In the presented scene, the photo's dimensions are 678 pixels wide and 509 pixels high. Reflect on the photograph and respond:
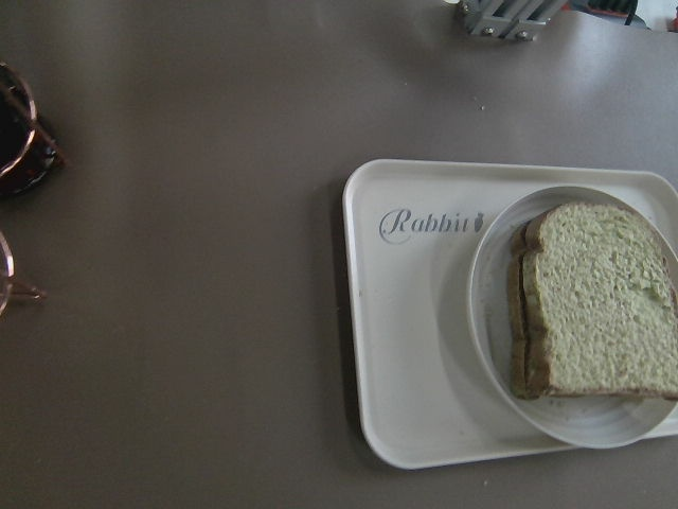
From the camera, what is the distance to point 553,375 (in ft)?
1.079

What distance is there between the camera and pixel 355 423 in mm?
330

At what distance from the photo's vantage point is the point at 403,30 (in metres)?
0.416

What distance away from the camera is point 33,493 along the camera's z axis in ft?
0.920

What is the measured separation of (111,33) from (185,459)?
297 mm

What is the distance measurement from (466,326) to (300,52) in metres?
0.247

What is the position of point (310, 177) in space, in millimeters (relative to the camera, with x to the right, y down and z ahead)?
(-21, -59, 364)

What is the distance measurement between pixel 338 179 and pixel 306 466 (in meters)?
0.200

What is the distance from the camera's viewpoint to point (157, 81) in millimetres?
353

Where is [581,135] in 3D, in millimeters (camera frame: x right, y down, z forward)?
(214, -108, 436)

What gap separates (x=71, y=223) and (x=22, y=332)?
2.86 inches

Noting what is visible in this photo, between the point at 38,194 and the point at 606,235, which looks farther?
the point at 606,235

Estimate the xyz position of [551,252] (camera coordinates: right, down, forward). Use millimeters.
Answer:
(151, -3, 352)

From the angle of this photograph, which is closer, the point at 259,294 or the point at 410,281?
the point at 259,294

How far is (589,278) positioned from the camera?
1.161 feet

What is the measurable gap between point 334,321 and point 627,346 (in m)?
0.209

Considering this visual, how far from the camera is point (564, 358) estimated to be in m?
0.334

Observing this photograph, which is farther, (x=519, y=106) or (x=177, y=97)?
(x=519, y=106)

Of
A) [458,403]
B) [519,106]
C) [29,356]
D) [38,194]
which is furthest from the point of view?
[519,106]

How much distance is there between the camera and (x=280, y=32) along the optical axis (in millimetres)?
387

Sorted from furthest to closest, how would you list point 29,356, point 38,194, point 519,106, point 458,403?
point 519,106, point 458,403, point 38,194, point 29,356

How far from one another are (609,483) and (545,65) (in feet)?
1.155

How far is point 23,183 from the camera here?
30.6 centimetres
